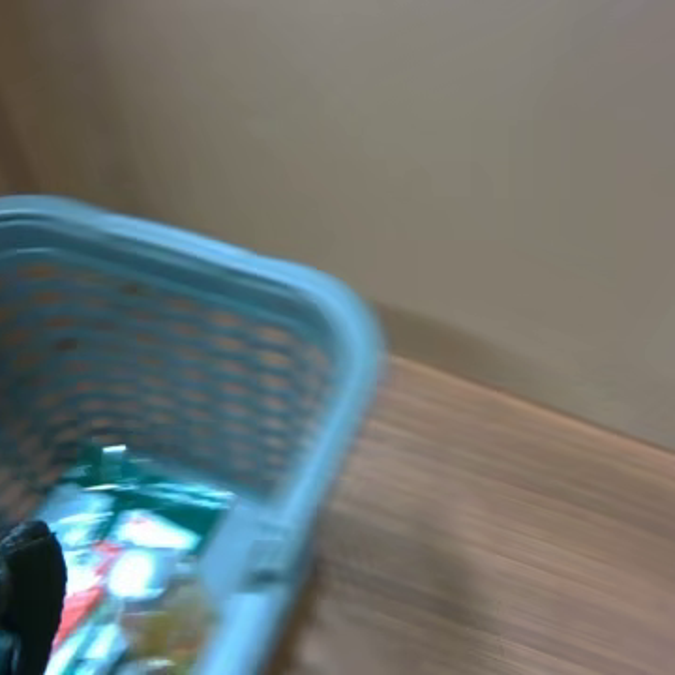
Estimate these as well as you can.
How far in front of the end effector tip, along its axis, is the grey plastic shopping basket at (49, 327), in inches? 12.5 inches
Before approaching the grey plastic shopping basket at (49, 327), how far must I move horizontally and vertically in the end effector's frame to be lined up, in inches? left: 9.2 inches; down: 4.3 inches
